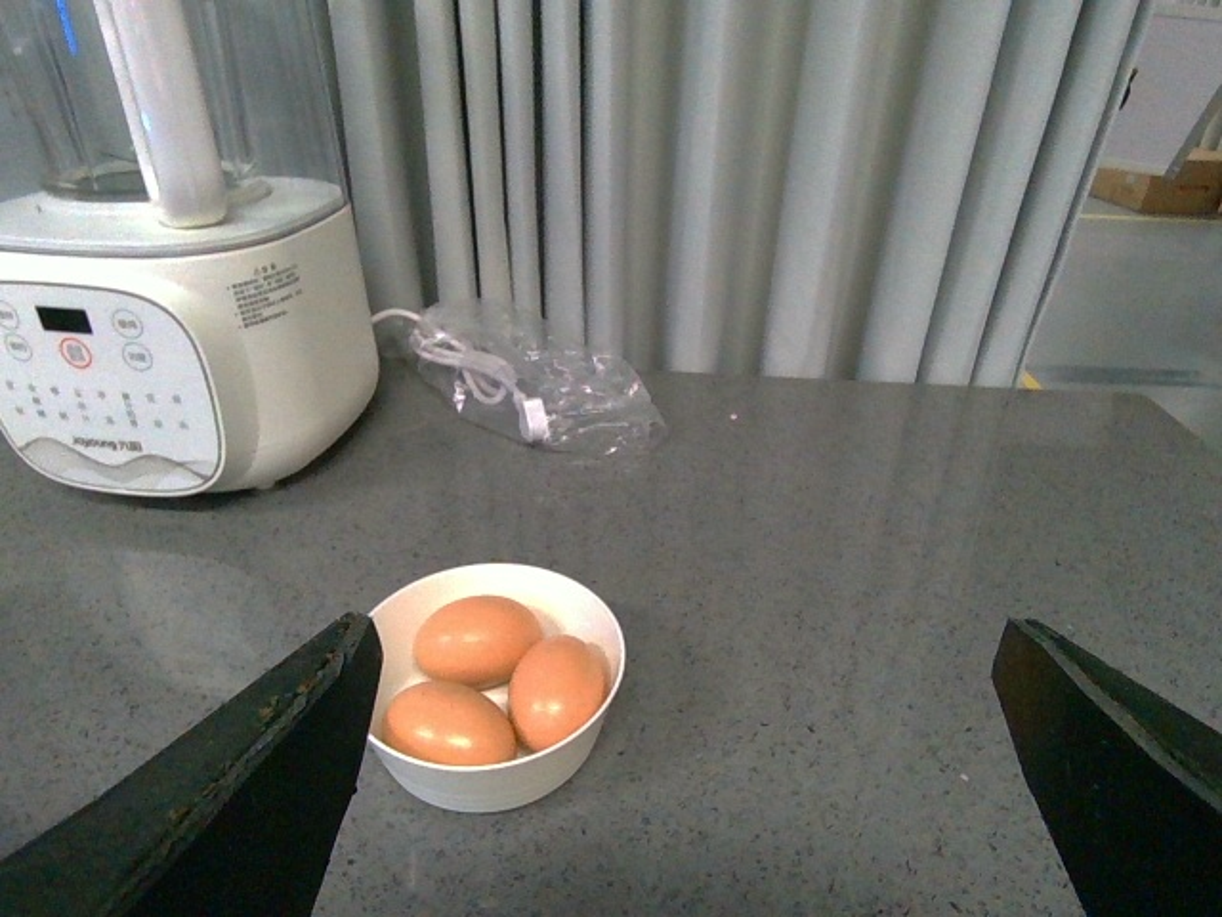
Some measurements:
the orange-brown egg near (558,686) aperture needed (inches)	1.9
